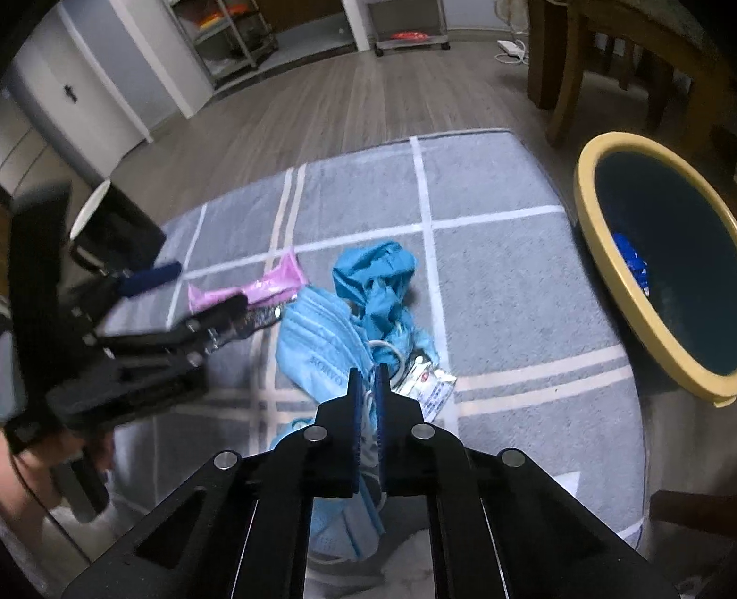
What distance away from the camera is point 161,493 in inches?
6.38

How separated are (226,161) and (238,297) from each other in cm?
88.3

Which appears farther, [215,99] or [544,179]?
[215,99]

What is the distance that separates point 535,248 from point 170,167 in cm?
140.5

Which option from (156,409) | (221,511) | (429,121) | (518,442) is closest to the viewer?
(221,511)

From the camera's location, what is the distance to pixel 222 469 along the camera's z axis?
2.35 inches

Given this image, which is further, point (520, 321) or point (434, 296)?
point (434, 296)

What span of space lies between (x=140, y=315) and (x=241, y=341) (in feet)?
0.537

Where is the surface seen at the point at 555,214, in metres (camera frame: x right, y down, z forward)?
(0.145, -0.067, 0.186)

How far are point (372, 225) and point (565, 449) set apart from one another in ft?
0.683

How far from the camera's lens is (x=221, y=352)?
0.688 ft

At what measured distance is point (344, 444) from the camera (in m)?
0.076

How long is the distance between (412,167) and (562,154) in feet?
1.776

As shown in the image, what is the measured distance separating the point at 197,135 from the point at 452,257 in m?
1.455

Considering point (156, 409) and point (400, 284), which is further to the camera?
point (400, 284)

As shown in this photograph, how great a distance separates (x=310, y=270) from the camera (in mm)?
220

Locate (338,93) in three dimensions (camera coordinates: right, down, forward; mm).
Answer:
(-108, -730, 840)

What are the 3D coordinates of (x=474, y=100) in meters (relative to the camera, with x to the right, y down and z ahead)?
(0.305, -0.578, 0.658)

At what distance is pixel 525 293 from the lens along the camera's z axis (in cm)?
17.0

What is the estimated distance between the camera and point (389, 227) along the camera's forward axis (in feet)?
0.720

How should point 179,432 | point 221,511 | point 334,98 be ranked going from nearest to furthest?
point 221,511 < point 179,432 < point 334,98

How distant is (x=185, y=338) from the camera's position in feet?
0.403

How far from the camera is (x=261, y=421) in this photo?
17.9 centimetres
